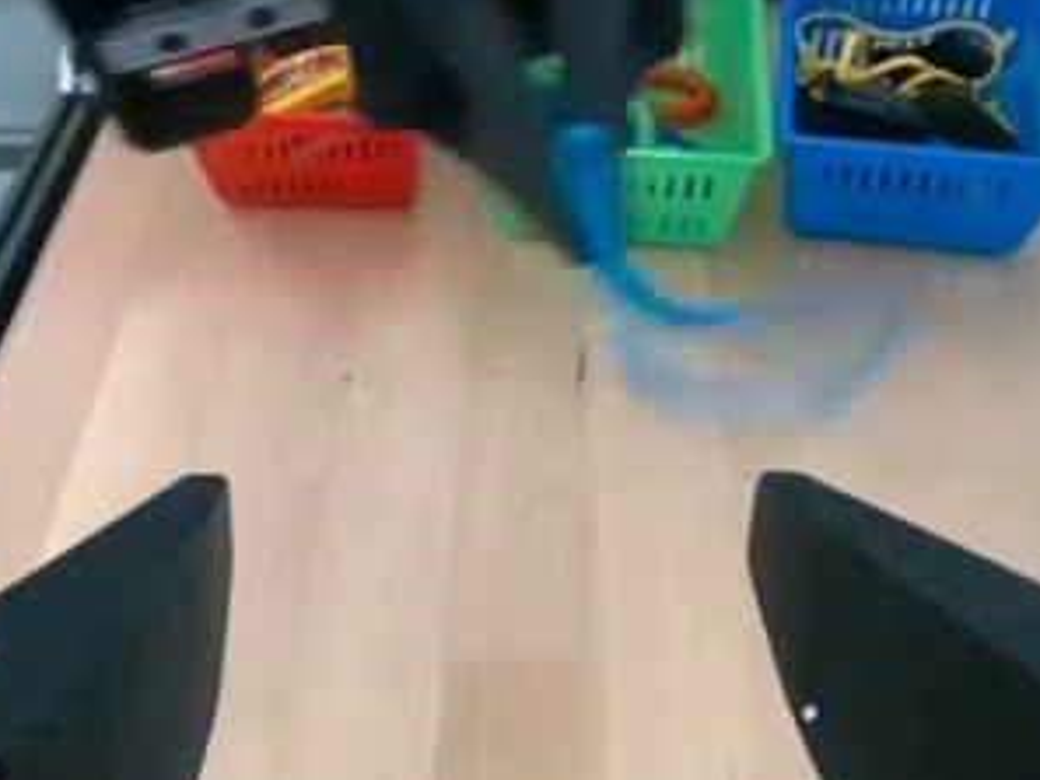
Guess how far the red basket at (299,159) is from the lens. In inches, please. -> From the viewpoint of this photo, the red basket at (299,159) is 19.1 in away.
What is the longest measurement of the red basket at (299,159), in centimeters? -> The longest side of the red basket at (299,159) is approximately 9.7 cm.
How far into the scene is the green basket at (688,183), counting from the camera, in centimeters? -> The green basket at (688,183) lies at roughly 44.1 cm from the camera.
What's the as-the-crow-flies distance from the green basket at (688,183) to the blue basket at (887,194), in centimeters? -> The actual distance between the green basket at (688,183) and the blue basket at (887,194) is close to 7.8 cm.
